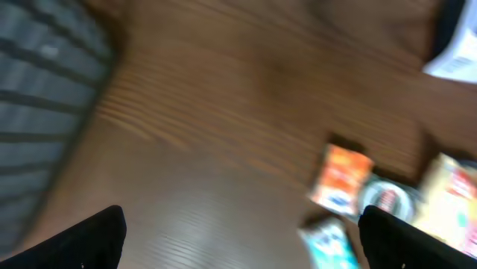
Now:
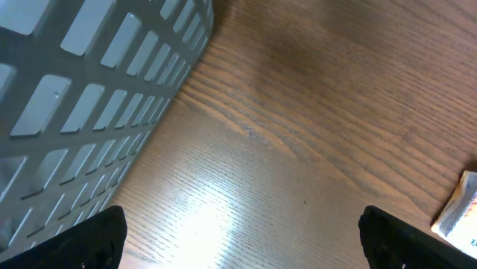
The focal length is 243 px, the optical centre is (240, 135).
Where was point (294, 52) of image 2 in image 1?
[185, 71]
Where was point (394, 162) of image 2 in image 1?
[273, 147]
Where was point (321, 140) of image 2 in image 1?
[214, 136]
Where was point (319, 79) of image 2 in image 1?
[206, 89]
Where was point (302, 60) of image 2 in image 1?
[192, 76]
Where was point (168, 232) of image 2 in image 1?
hidden
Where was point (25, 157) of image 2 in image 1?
out of view
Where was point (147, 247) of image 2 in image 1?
hidden
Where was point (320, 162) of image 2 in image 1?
[215, 154]
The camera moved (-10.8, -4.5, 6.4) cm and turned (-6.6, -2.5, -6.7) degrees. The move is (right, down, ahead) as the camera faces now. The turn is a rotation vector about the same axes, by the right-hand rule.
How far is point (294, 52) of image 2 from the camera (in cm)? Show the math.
Same point in image 1: (185, 71)
Lens distortion: small
Without the rotation = (185, 71) rotated by (6.6, 2.5, 6.7) degrees = (204, 35)
Disparity in x = 204 - 294 = -90 px
Pixels from centre = 204 - 240 = -36 px
Depth = (focal length × move right - pixels from centre × move ahead) / disparity = (243 × (-10.8) - (-36) × 6.4) / (-90) = (-2624.4 - (-230.4)) / (-90) = -2394 / (-90) = 26.6 cm
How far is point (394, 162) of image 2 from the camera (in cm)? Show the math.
Same point in image 1: (273, 147)
Lens distortion: small
Without the rotation = (273, 147) rotated by (6.6, 2.5, 6.7) degrees = (284, 123)
Disparity in x = 284 - 394 = -110 px
Pixels from centre = 284 - 240 = 44 px
Depth = (focal length × move right - pixels from centre × move ahead) / disparity = (243 × (-10.8) - 44 × 6.4) / (-110) = (-2624.4 - 281.6) / (-110) = -2906 / (-110) = 26.4 cm
